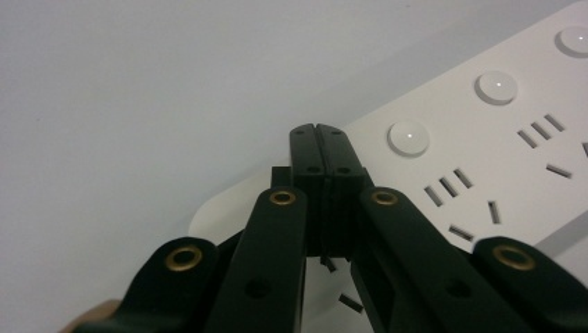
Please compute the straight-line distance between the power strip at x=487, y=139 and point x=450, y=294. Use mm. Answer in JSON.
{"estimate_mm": 81}
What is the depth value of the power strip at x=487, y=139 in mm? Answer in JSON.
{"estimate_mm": 109}
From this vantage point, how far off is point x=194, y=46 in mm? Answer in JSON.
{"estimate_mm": 184}
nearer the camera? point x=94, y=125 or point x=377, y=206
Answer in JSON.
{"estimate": "point x=377, y=206"}
